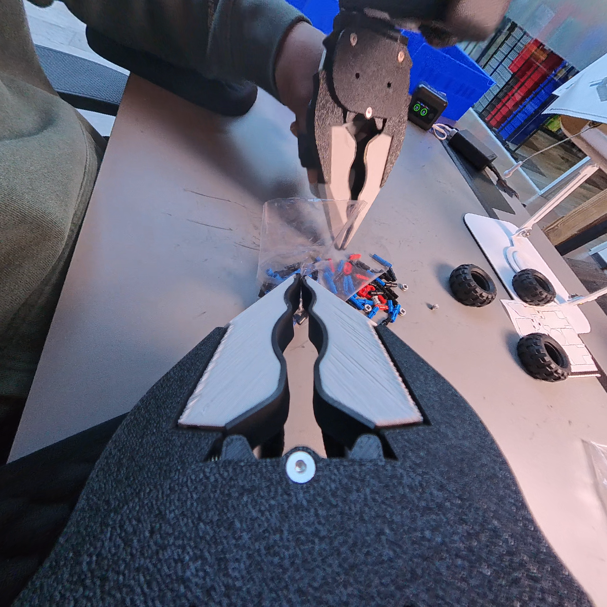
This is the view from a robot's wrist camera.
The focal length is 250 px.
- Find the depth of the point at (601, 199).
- Estimated at 1838 mm.
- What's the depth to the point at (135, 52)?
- Depth: 278 mm.
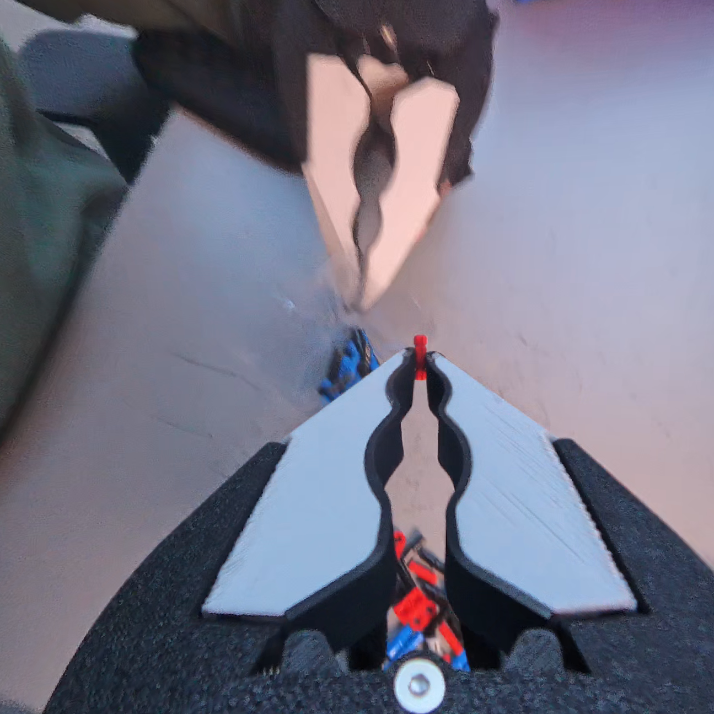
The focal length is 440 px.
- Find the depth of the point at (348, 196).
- Estimated at 208 mm.
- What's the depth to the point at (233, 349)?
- Depth: 275 mm.
